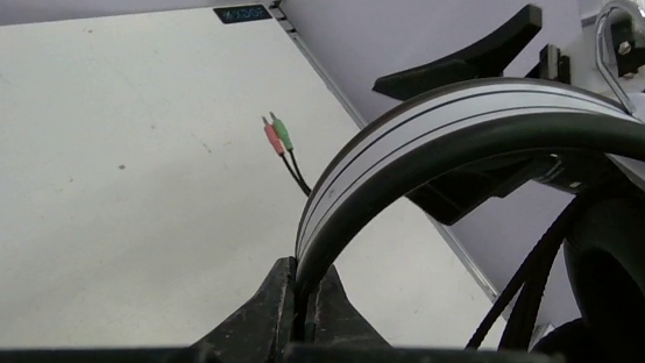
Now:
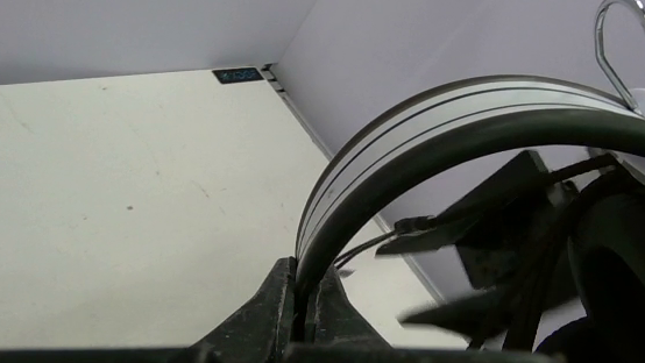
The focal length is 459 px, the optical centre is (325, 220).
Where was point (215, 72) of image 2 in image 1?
[217, 11]
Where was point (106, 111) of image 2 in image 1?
[93, 57]
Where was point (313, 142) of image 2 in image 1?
[328, 88]
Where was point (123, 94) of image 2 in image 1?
[112, 38]
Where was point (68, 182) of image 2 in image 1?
[51, 139]
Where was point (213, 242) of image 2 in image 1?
[216, 203]
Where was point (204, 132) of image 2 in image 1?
[204, 79]
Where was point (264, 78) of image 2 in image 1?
[273, 17]
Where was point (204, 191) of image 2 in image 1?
[205, 146]
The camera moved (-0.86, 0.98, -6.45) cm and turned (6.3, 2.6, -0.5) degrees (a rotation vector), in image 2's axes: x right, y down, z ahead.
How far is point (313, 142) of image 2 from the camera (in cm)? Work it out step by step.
In image 1: (328, 88)
Lens distortion: small
Corrected for the turn = (328, 88) rotated by (-6.3, -2.6, 0.5) degrees = (308, 141)
Shift in x = 308 - 313 = -5 px, too small to triangulate
Estimated depth ≈ 86.0 cm
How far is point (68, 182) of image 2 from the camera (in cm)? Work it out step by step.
In image 1: (51, 139)
Lens distortion: small
Corrected for the turn = (51, 139) rotated by (-6.3, -2.6, 0.5) degrees = (26, 186)
Shift in x = 26 - 68 = -42 px
Pixels from centre = 26 - 325 = -299 px
Depth = (focal length · move right - pixels from centre · move ahead) / shift = (459 · (-0.86) - (-299) · (-6.45)) / (-42) = (-394.74 - 1928.55) / (-42) = -2323.29 / (-42) = 55.3 cm
